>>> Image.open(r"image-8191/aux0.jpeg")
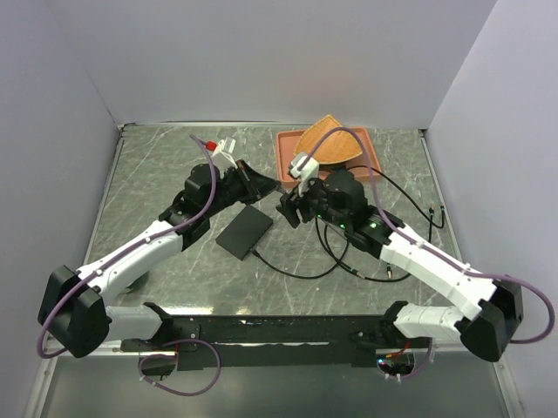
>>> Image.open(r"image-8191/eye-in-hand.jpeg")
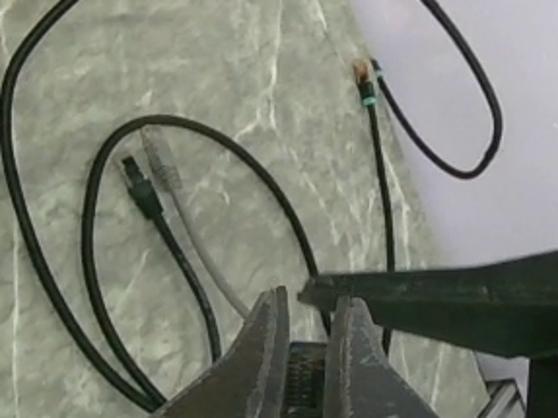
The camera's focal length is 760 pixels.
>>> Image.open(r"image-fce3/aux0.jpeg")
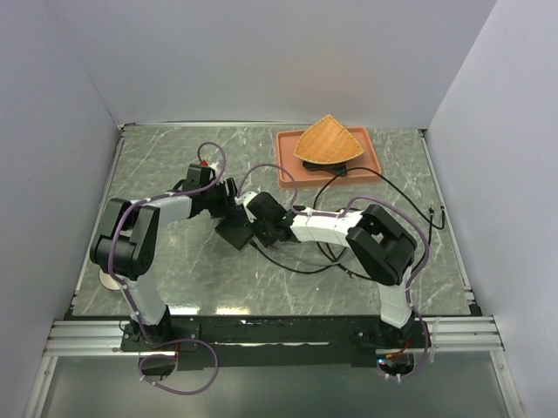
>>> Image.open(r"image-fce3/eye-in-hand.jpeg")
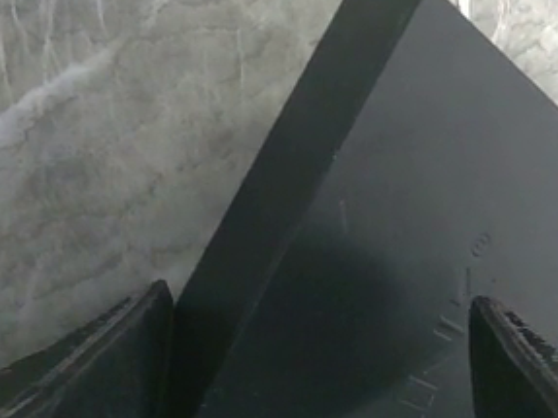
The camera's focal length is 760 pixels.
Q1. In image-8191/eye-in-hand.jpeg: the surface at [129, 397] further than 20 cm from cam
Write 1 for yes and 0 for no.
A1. 1

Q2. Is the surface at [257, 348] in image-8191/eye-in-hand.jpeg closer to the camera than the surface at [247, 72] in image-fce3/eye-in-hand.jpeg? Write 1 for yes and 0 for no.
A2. 1

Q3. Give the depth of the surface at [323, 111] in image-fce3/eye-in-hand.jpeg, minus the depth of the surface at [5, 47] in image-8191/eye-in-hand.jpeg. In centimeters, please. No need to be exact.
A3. -28 cm

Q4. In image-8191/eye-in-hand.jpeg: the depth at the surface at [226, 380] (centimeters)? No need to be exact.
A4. 10 cm

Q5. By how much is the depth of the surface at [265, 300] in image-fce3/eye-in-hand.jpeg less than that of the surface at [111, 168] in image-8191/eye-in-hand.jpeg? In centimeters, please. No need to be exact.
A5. 32 cm

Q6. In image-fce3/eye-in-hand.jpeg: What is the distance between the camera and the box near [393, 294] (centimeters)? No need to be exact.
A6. 15 cm

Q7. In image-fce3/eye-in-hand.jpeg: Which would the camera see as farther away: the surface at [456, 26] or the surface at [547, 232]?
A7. The surface at [547, 232]

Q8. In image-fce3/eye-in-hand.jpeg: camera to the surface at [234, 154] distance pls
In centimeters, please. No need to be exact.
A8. 16 cm

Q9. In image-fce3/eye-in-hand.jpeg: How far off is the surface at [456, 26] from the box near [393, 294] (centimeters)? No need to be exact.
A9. 5 cm

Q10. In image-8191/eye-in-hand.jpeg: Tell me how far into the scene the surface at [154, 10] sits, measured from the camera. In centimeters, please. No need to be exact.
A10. 52 cm

